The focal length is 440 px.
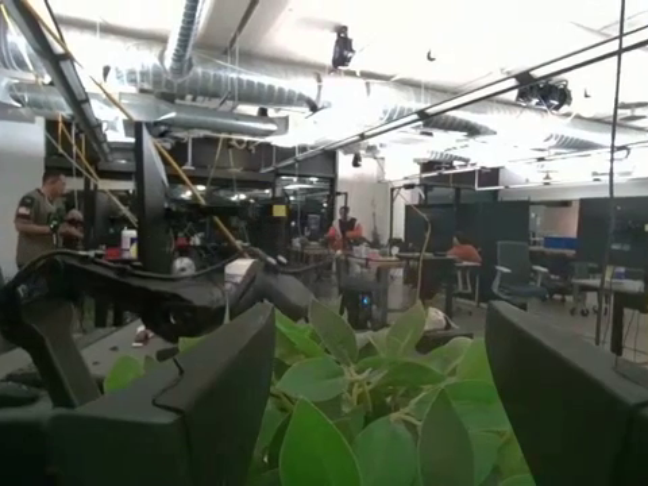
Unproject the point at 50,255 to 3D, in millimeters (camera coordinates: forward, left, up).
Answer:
(549, 336, -16)

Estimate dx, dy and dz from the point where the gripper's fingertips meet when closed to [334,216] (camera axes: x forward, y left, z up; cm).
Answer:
(554.1, -12.3, 35.8)

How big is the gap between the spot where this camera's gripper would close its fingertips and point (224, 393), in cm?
4.9

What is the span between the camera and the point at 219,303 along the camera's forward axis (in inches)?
18.38

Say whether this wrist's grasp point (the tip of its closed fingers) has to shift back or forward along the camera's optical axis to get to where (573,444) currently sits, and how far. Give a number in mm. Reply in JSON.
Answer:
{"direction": "back", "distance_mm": 38}

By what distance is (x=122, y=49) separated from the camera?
4.110 metres

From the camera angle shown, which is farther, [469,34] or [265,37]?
[265,37]

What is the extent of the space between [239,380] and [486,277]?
5.539 meters

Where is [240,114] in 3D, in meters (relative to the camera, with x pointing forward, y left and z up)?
(5.535, 1.034, 1.617)

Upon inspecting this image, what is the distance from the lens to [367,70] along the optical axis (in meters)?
4.649

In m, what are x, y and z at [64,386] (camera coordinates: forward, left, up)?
(0.548, 0.320, -0.178)

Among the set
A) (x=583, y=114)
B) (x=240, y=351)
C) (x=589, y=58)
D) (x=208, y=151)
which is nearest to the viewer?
(x=240, y=351)

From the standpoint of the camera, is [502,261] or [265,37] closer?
[265,37]

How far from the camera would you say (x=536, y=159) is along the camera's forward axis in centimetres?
502.1

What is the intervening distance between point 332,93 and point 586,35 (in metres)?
2.500

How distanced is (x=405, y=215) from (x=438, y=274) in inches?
33.86

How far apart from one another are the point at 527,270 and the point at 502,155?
1404mm

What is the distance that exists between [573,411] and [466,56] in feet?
14.865

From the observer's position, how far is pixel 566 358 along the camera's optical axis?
2.84 inches

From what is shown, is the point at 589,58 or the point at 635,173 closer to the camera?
the point at 589,58

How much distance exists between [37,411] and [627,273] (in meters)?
2.557

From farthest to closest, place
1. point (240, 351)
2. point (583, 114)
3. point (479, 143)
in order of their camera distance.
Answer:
point (479, 143) > point (583, 114) > point (240, 351)

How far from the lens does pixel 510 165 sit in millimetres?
5124

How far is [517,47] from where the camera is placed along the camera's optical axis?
375.5cm

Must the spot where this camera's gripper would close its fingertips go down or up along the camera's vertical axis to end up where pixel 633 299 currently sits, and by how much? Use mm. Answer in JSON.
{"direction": "down", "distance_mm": 274}

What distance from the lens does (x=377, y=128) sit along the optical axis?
5.094m

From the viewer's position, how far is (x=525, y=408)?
0.084 metres
